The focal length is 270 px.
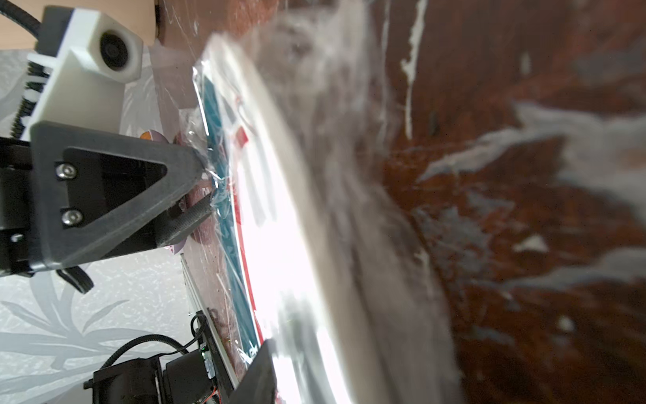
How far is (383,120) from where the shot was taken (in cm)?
7.3

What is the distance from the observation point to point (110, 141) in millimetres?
127

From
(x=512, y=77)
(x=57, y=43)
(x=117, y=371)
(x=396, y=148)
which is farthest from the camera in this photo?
(x=117, y=371)

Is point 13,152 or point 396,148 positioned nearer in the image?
point 396,148

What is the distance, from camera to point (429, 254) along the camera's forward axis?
0.227ft

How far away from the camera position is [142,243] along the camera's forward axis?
0.175 metres

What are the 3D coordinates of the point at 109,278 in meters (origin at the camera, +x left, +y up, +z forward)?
(0.474, -0.157, 0.579)

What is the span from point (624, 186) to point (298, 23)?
0.098 meters

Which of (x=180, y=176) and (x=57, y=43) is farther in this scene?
(x=57, y=43)

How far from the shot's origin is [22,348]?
0.525 metres

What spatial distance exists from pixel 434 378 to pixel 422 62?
7.6cm

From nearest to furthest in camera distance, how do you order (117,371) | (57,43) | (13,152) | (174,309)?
(13,152) → (57,43) → (117,371) → (174,309)

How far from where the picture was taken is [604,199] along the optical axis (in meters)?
0.042

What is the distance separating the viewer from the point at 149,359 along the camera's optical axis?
379 millimetres

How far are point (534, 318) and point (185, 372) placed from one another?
1.503 ft

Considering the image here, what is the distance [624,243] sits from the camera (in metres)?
0.041

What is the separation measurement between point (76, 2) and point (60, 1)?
13 millimetres

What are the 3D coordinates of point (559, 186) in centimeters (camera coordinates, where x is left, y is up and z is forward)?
(-4.0, 0.2, 4.6)

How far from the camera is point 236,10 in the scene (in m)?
0.138

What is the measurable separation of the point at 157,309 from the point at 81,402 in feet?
1.140

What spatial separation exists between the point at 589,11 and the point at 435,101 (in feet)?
0.084

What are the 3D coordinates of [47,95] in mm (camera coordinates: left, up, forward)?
(156, 56, 146)

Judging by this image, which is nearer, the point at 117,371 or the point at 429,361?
the point at 429,361
